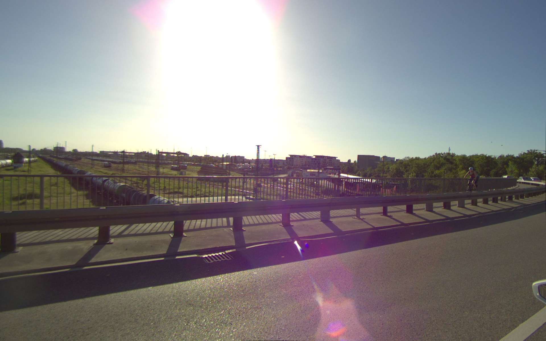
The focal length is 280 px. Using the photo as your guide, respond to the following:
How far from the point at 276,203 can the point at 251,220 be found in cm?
92

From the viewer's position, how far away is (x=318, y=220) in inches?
301

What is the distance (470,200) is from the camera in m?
12.9

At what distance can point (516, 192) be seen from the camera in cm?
1780

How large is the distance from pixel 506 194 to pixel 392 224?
42.6 feet

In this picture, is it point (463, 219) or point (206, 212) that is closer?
point (206, 212)

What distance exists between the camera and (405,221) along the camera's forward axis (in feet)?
27.6

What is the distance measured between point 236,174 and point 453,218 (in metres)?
7.34

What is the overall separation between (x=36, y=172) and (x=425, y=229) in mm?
9813

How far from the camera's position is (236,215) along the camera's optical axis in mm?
6338

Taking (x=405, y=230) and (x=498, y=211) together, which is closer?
(x=405, y=230)

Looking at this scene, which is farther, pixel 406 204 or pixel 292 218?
pixel 406 204

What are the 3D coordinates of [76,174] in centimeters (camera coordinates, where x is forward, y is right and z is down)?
(709, -502, 4)

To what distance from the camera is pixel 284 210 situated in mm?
6778

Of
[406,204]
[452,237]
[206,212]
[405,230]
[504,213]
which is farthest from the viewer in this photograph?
[504,213]

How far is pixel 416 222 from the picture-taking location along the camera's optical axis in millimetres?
8412

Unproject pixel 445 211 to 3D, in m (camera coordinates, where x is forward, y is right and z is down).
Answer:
(10.34, 6.29, 1.38)

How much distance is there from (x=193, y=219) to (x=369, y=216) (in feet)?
16.9

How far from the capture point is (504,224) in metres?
8.49

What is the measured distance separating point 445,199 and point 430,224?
395cm

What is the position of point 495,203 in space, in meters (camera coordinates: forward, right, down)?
(13.16, 10.36, 1.42)

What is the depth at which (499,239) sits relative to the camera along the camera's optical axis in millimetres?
6379

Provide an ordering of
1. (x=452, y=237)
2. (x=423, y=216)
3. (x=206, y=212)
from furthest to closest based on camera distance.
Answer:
(x=423, y=216) > (x=452, y=237) > (x=206, y=212)
